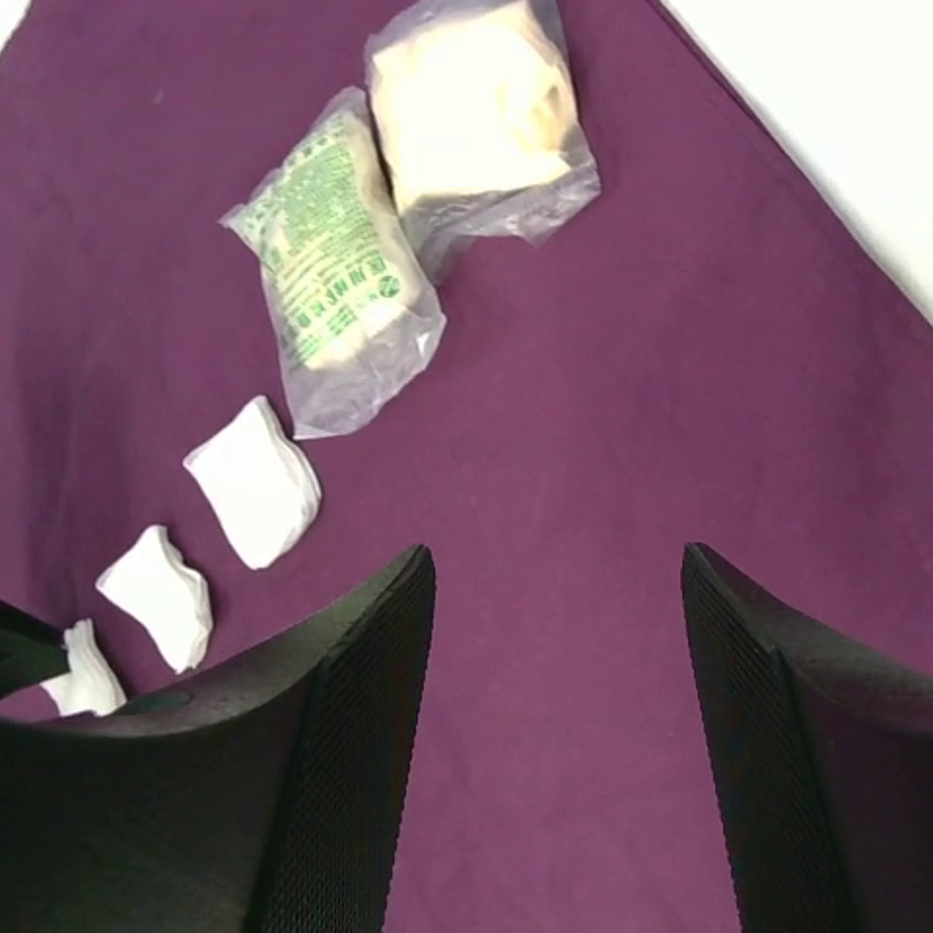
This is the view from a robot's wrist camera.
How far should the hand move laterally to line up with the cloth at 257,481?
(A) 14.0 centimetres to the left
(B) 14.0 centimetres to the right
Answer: A
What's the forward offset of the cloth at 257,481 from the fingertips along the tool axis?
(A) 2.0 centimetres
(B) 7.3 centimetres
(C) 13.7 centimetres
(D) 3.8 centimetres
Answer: C
